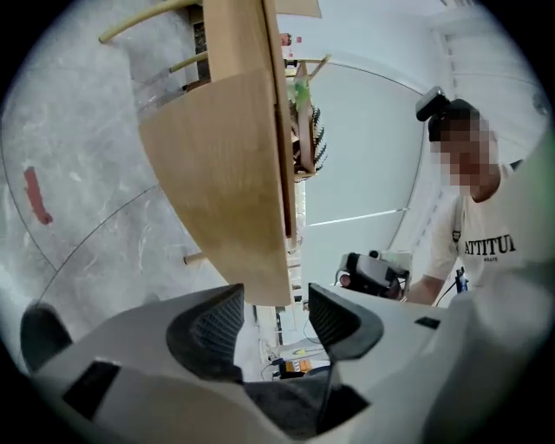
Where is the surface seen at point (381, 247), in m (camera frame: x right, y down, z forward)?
(1.978, 0.504, 2.073)

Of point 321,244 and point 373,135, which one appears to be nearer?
point 373,135

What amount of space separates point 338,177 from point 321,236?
824mm

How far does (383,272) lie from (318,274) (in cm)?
240.9

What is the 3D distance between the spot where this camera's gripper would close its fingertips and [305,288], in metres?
2.824

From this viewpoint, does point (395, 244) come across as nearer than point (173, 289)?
No

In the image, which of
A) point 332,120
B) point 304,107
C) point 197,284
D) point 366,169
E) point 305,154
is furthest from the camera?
point 366,169

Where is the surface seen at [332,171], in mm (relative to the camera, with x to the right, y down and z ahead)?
(565, -522, 1248)

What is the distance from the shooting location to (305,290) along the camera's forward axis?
256.3 cm

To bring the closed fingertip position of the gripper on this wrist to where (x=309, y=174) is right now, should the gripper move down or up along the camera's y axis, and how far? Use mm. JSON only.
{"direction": "up", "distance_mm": 350}

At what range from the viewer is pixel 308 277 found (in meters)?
2.305

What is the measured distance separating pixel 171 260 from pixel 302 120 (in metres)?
1.014

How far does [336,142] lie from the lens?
1085 mm

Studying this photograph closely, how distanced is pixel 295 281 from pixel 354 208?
1785 mm

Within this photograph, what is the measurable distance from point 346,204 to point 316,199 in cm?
40.5

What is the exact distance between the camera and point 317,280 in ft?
7.876

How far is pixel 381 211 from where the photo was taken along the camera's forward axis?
159.1cm

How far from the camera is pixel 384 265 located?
14.2 centimetres

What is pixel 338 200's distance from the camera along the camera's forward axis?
145.1 centimetres

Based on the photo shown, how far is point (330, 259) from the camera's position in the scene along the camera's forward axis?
81.26 inches

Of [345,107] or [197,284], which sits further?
[345,107]

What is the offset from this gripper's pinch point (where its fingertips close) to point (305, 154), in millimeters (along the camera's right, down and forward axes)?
(178, -507, 709)

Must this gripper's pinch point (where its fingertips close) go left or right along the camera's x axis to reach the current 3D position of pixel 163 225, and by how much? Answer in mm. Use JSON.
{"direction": "left", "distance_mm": 417}

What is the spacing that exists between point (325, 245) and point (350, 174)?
1.060 metres

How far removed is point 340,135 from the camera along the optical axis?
1.048 metres

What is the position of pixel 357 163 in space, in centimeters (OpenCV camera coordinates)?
(85.5, -62.4, 120.7)

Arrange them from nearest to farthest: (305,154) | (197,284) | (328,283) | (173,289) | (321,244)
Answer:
(173,289) < (197,284) < (305,154) < (321,244) < (328,283)
